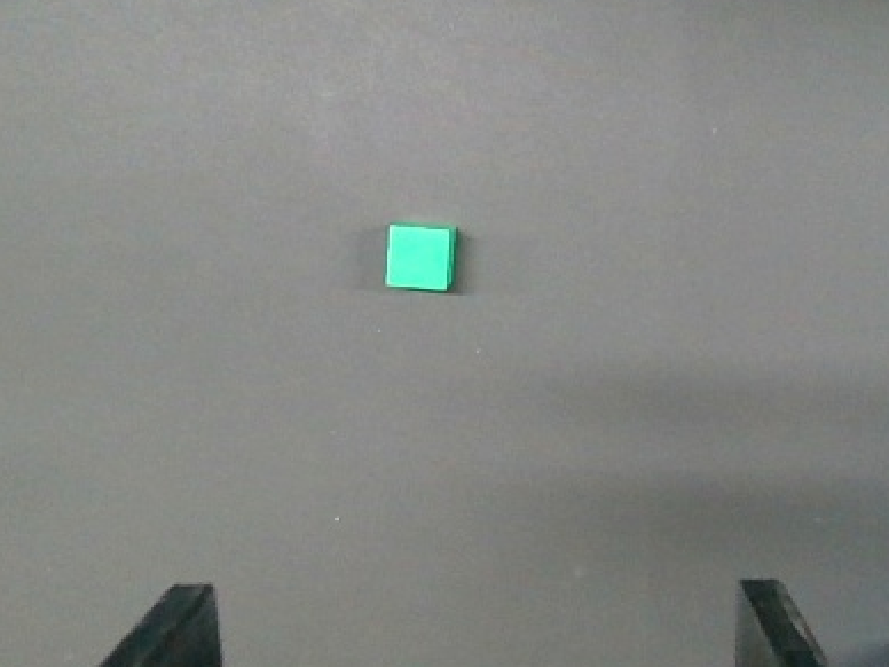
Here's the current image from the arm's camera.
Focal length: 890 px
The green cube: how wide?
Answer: 3.9 centimetres
